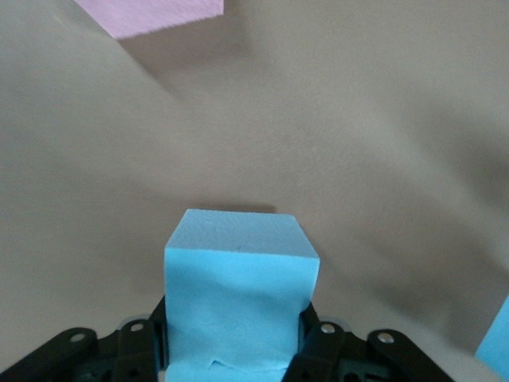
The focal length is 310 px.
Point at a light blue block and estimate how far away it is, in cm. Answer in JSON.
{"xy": [241, 270], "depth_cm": 12.1}
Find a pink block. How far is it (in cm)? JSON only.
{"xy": [124, 19], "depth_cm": 15.2}
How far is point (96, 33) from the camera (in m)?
0.162
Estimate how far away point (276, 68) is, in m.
0.176
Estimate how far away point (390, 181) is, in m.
0.197
